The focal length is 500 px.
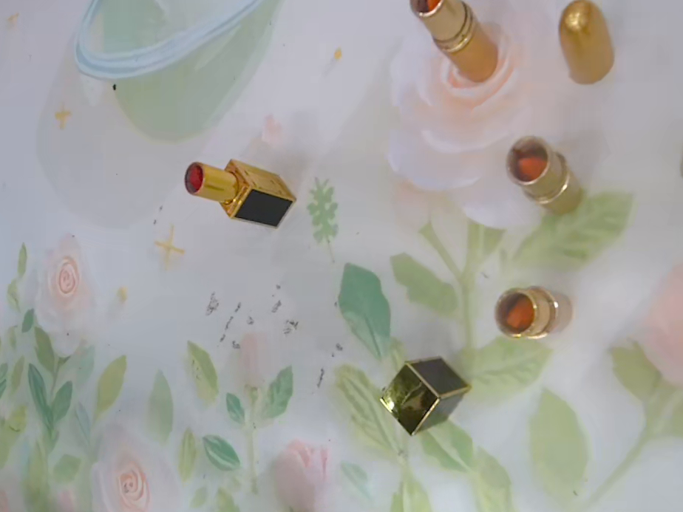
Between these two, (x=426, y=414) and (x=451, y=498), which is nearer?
(x=426, y=414)

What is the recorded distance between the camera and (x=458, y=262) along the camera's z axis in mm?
245

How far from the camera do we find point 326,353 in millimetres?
290

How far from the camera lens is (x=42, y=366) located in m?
0.474

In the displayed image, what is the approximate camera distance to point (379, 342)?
0.268 m

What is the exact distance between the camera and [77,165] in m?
0.457

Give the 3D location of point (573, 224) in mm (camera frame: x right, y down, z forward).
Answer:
(105, -13, 214)

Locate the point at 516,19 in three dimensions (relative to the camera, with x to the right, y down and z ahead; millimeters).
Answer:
(85, -104, 239)

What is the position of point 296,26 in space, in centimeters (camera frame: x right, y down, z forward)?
(-2.5, -12.8, 32.2)

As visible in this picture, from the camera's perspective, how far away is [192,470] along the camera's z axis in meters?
0.349

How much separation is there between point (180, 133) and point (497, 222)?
9.69 inches

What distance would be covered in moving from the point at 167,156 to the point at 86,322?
6.04 inches

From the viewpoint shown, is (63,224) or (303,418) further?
(63,224)

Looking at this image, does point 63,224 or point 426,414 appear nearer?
point 426,414

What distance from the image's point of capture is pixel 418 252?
259mm

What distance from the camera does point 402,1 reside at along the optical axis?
10.97 inches

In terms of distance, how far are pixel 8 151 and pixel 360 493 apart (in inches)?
18.45

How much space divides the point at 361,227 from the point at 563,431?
14.5cm

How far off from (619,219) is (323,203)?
0.529 feet

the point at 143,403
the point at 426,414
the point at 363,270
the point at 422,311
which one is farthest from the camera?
the point at 143,403

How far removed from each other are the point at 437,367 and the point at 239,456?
16.3cm

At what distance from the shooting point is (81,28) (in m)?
0.466

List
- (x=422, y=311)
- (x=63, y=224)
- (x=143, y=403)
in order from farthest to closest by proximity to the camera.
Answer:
1. (x=63, y=224)
2. (x=143, y=403)
3. (x=422, y=311)
